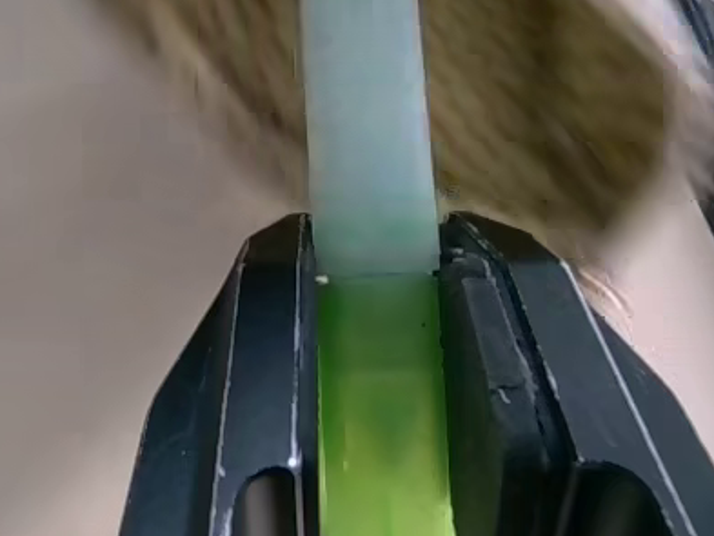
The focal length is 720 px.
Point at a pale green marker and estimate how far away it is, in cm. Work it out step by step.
Pixel: (360, 99)
Endpoints: (311, 208), (435, 200)
Apparent size = √((435 - 311)² + (208 - 200)²) = 124 px
Physical size ≈ 1.5 cm
Depth = focal length × physical size / apparent size = 720 × 1.5 / 124 = 8.7 cm
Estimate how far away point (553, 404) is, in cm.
6.0
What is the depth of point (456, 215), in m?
0.10
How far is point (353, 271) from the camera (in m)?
0.09
